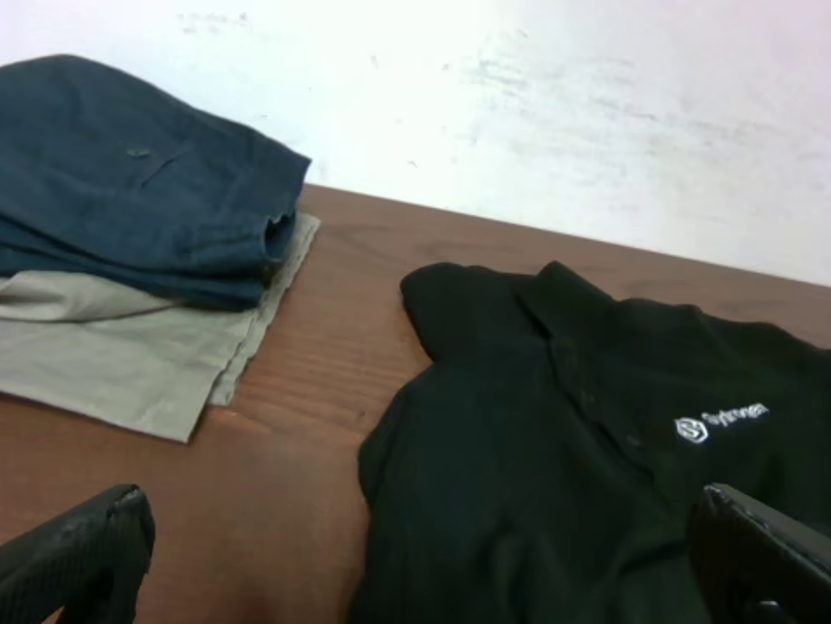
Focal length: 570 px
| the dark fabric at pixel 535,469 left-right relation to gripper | right |
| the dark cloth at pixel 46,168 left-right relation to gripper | left |
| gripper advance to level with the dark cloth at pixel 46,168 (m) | 0.259 |
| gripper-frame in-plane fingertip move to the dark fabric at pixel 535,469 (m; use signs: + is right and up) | [0.063, -0.148] |
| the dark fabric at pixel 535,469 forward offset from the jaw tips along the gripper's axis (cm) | 18.1 |
